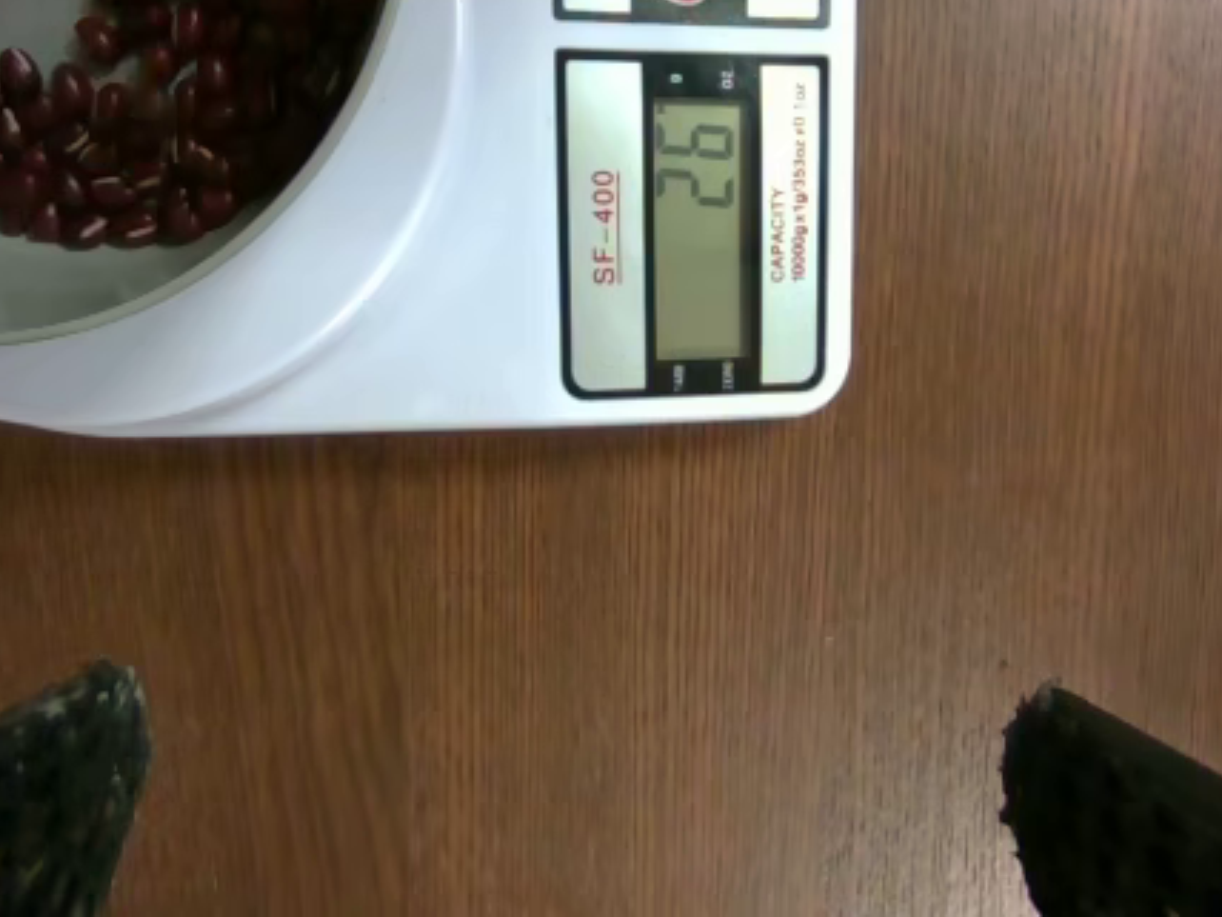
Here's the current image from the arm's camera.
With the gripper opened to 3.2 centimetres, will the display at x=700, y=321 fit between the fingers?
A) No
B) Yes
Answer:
B
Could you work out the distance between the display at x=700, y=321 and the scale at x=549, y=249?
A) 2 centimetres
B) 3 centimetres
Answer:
B
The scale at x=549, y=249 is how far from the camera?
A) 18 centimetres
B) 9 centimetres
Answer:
A
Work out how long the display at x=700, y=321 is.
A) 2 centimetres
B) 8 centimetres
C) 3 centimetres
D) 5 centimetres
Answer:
D
